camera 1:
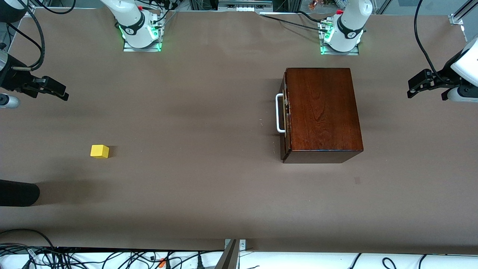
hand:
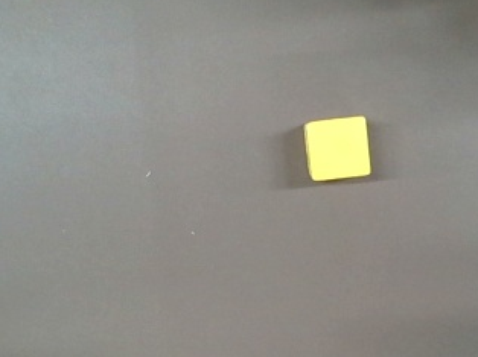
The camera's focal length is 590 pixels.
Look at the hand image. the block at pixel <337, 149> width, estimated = 5 cm.
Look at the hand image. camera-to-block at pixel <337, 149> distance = 49 cm.
